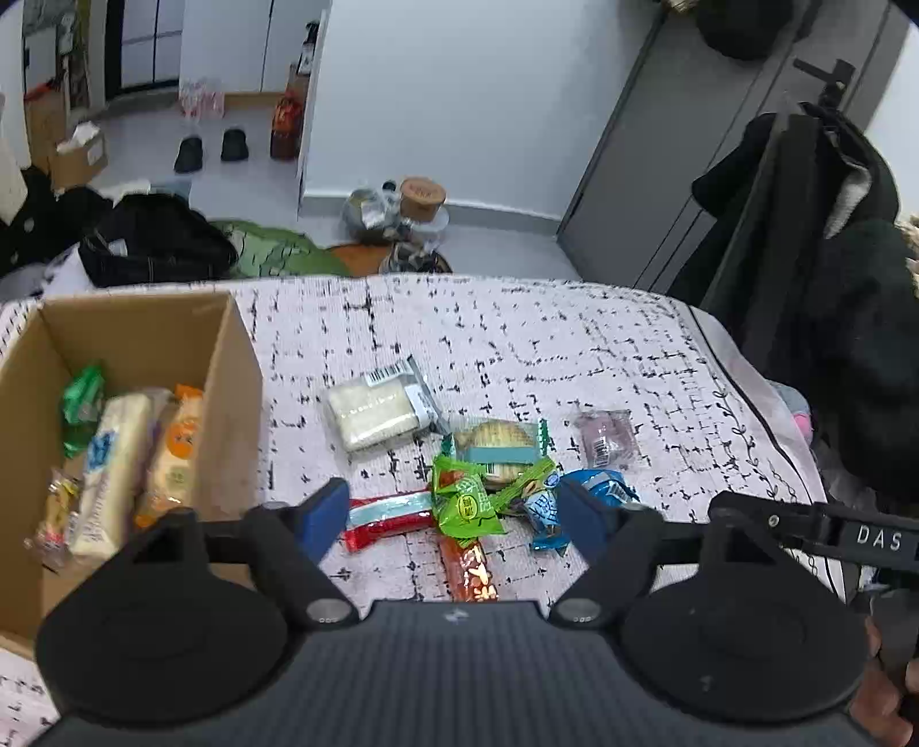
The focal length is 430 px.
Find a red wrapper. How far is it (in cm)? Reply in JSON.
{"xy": [388, 520], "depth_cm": 23.8}
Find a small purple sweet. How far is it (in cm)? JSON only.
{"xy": [606, 440], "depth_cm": 29.6}
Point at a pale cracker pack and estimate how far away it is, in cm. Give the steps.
Pixel: (377, 411)
Edge pixels: (336, 429), (432, 392)
Span in pixels = √((432 - 336)² + (429 - 392)²) = 103 px
Physical span ≈ 6.8 cm
Depth = focal length · physical span / span in pixels = 430 · 6.8 / 103 = 28.4 cm
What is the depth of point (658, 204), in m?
1.03
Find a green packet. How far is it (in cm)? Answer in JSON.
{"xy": [466, 503], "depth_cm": 22.7}
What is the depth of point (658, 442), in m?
0.32
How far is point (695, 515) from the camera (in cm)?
28.5
